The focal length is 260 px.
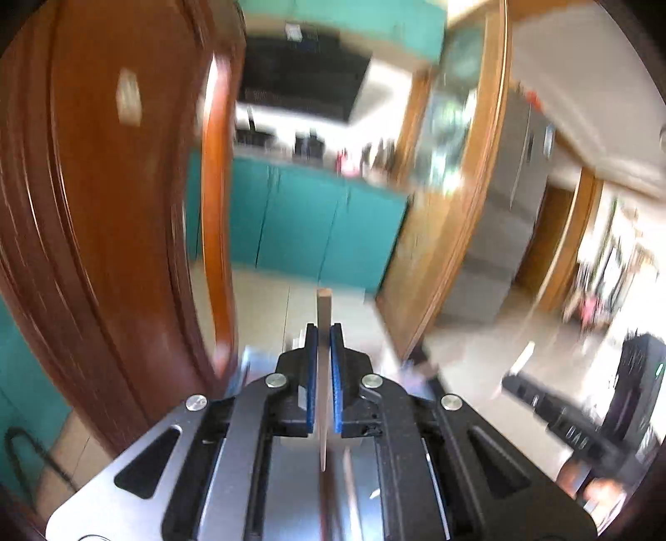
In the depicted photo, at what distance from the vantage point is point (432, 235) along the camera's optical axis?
1.287 metres

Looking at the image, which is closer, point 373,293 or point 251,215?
point 251,215

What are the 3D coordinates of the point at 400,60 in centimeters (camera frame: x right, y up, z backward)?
(60.6, 160.0, -141.7)

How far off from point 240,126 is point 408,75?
146.6 centimetres

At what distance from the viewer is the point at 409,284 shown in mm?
1416

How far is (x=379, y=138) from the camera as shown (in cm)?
186.9

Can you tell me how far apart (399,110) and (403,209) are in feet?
3.179

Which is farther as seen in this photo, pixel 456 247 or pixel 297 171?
pixel 297 171

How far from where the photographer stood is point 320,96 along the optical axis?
1572 mm

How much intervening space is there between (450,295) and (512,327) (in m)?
1.287

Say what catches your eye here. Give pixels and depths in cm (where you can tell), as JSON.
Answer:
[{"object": "pale chopstick", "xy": [324, 308]}, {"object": "range hood", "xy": [304, 79], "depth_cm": 146.6}, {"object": "teal cabinets", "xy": [308, 237], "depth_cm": 162.1}]

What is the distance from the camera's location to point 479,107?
0.912m

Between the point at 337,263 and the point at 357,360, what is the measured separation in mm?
1624

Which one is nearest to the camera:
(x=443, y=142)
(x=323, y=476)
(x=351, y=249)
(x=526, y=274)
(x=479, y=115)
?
(x=323, y=476)

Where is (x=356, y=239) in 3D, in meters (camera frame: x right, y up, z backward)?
(0.222, 0.189, -1.650)

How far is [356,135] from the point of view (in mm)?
1845

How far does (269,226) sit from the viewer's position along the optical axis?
1.570 meters

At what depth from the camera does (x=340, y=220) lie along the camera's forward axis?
5.223 feet
